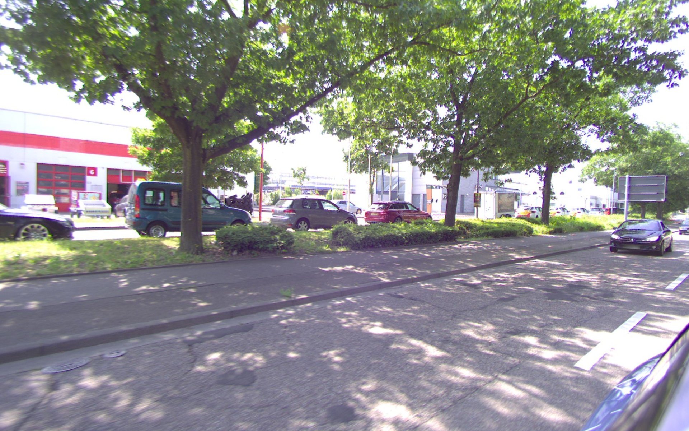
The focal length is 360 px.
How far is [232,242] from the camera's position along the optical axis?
8485 millimetres

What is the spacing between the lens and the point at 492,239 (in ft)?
51.0

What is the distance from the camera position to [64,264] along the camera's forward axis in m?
6.74

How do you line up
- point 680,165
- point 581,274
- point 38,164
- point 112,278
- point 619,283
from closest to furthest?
1. point 112,278
2. point 619,283
3. point 581,274
4. point 38,164
5. point 680,165

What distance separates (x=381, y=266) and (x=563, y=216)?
26.3 metres

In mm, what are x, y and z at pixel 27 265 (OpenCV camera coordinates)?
(-5619, 937, 6406)

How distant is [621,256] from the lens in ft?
41.8

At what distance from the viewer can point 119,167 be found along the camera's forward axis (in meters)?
29.7

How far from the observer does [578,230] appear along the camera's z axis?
23981mm

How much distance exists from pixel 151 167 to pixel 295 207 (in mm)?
9984

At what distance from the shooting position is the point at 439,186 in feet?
130

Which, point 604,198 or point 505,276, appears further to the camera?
point 604,198

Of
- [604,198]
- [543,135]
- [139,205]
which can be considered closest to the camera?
[139,205]

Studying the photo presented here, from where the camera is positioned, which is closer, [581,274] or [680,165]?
[581,274]

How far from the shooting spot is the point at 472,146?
15575mm

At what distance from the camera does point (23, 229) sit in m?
8.81

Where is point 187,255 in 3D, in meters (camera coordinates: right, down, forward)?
(-3.40, 0.96, 7.97)

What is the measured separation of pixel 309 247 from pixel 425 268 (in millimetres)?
3399

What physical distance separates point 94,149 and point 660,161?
60.6m

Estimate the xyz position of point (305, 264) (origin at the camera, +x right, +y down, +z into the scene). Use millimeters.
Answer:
(-777, 1165, 8059)

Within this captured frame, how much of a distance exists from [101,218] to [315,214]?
1178cm

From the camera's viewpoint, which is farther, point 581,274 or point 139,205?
point 139,205

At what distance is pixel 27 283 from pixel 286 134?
654cm
